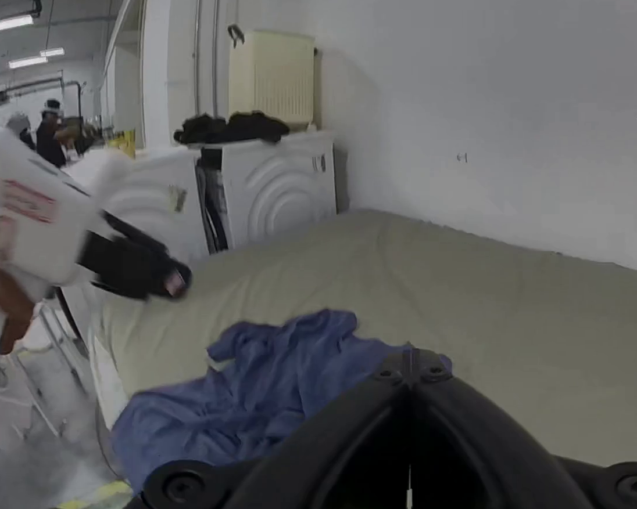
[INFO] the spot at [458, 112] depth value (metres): 1.078
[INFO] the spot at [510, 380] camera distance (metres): 0.464
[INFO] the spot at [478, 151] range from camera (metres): 1.069
